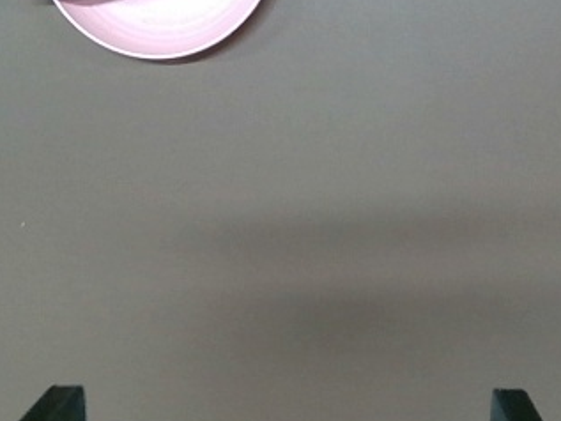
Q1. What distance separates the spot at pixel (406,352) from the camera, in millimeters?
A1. Maybe 595 mm.

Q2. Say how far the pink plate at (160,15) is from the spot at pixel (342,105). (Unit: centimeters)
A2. Approximately 16.6 cm.

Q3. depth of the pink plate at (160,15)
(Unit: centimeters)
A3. Depth: 55.7 cm.

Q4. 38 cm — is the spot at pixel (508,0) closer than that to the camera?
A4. no

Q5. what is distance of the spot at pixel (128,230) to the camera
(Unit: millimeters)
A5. 609 mm from the camera.

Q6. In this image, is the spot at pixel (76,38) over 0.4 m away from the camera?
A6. yes

